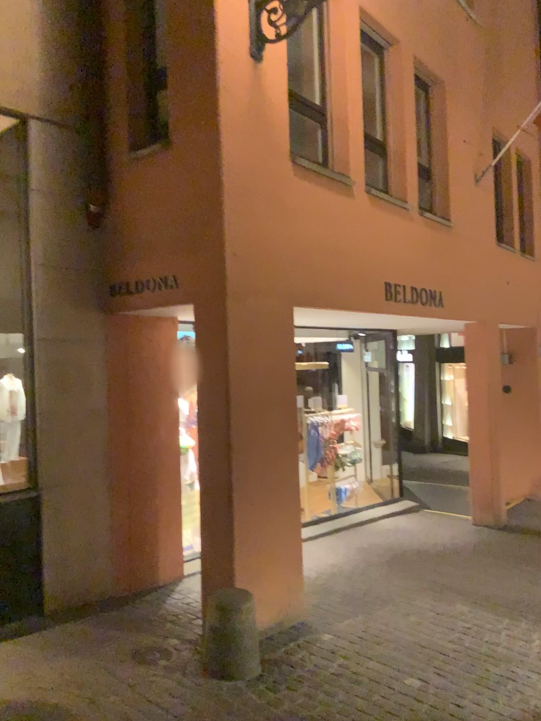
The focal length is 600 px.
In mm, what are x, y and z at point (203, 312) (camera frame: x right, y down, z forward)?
(-414, -249, 3742)

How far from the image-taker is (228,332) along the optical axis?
149 inches

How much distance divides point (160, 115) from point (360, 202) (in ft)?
5.85

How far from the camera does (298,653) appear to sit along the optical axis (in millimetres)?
3559

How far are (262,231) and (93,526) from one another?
2445 mm

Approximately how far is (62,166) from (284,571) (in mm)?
3207

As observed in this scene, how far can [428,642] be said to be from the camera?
3787 millimetres

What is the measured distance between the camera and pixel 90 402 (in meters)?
4.38

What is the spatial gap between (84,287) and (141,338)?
0.63 meters

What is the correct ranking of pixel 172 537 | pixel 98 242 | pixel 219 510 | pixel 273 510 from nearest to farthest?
pixel 219 510 → pixel 273 510 → pixel 98 242 → pixel 172 537

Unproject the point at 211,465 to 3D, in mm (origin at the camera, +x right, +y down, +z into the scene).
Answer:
(-357, 691, 3701)

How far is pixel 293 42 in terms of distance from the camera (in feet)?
14.8

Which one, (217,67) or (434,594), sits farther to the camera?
(434,594)

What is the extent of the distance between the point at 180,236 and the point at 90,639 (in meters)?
2.52

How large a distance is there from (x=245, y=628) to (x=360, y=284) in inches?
108

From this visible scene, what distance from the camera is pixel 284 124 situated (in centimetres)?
434

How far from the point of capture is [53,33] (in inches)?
163

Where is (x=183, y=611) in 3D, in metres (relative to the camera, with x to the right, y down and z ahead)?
(-0.59, 1.76, 4.08)

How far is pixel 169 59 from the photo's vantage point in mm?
3811

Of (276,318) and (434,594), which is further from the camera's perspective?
(434,594)

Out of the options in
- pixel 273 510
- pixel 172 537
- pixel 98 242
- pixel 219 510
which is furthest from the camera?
pixel 172 537

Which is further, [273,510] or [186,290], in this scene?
[273,510]

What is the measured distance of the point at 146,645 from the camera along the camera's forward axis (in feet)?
11.7
